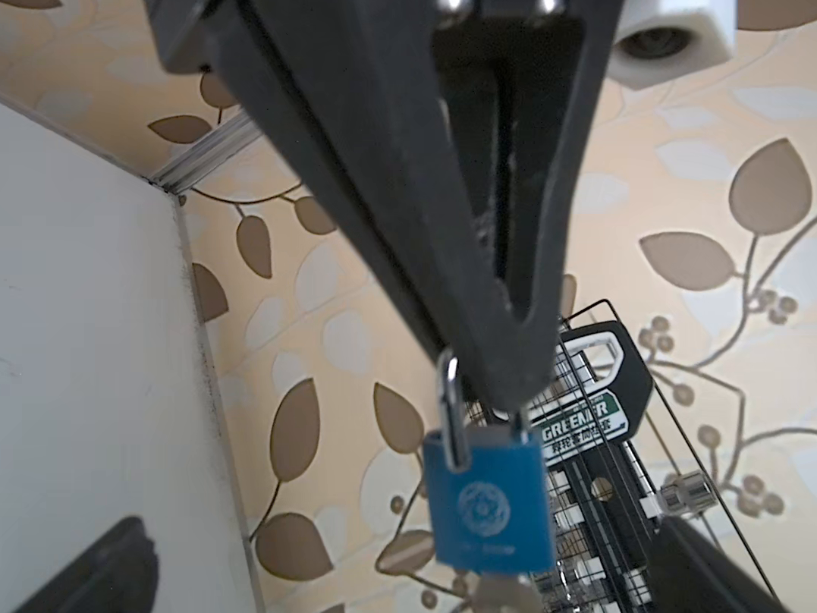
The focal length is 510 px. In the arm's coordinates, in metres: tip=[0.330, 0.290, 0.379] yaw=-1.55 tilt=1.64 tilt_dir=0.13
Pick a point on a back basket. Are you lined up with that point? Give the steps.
Back basket: pixel (580, 608)
Spot straight below the gripper: left of the image
Gap right in the image ≈ 0.275 m
Gap up in the image ≈ 0.179 m
Image right, in the arm's axes = (cos(yaw), sin(yaw)) = (cos(-1.55), sin(-1.55)) = (0.021, -1.000)
Image up, in the arm's axes = (-sin(yaw), cos(yaw)) = (1.000, 0.021)
Move = gap right × image right + gap up × image up = 0.275 × (0.021, -1.000) + 0.179 × (1.000, 0.021) = (0.185, -0.271) m
Target = tip + move = (0.330, 0.290) + (0.185, -0.271) = (0.515, 0.019) m
Distance to move = √(0.185² + (-0.271)²) = 0.328 m
Lined up (within 0.02 m)? 0.328 ≥ 0.02, so no
